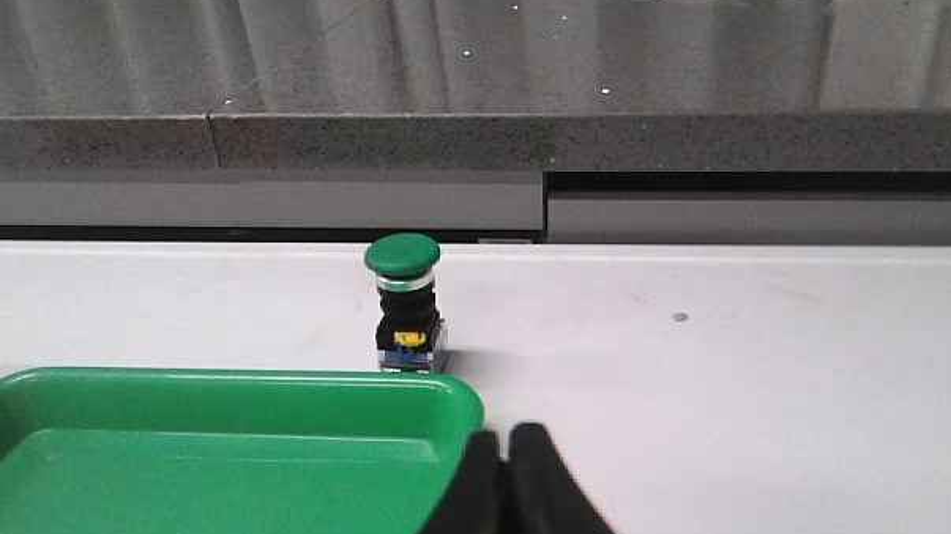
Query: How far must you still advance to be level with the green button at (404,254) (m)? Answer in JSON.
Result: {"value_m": 0.265}
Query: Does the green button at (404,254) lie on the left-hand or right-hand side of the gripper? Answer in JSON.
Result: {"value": "left"}
